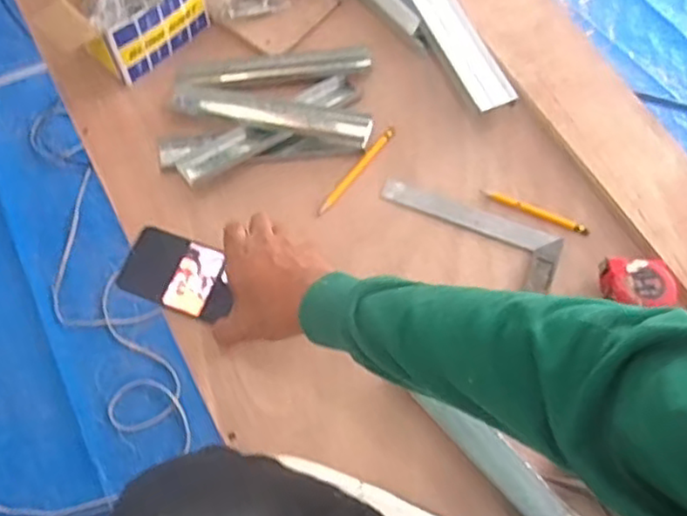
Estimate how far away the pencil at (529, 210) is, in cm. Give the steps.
Edges: (483, 191), (589, 232)
Physical size parallel to the image plane ≈ 12.4 cm
Apparent size = √((589 − 483)² + (232 − 191)²) = 114 px
Focal length ≈ 680 px
Distance = focal length × physical size ÷ apparent size = 680 × 12.4 ÷ 114 = 74.0 cm
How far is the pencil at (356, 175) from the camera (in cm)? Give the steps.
Edges: (393, 127), (318, 214)
Physical size parallel to the image plane ≈ 12.8 cm
Apparent size = √((393 − 318)² + (214 − 127)²) = 115 px
Distance = focal length × physical size ÷ apparent size = 680 × 12.8 ÷ 115 = 75.7 cm
